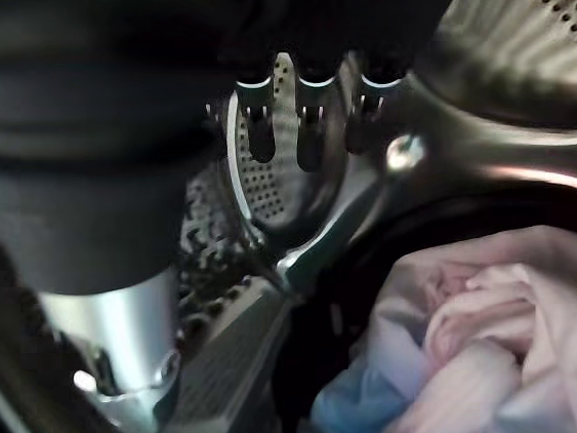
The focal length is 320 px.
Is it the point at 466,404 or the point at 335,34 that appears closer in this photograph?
the point at 335,34

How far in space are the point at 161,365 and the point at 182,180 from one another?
1.91 inches

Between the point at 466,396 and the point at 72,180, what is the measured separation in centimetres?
16.1

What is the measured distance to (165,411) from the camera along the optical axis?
0.083 meters

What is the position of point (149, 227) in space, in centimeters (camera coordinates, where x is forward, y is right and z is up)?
(6.0, -2.7, -0.2)

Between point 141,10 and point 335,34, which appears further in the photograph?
point 335,34

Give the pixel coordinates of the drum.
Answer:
(530, 37)

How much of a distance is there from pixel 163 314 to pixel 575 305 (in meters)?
0.163

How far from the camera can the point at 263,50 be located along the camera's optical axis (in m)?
0.071

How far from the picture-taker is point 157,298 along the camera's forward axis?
0.228 ft

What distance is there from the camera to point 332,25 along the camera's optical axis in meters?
0.070

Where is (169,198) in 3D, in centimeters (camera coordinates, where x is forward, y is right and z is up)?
(6.1, -2.3, 0.3)

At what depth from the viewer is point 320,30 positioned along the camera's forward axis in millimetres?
70

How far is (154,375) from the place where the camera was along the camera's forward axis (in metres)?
0.077

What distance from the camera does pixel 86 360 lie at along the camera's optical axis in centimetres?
6.9

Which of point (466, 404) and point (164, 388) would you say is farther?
point (466, 404)

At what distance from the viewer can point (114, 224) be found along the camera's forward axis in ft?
0.184
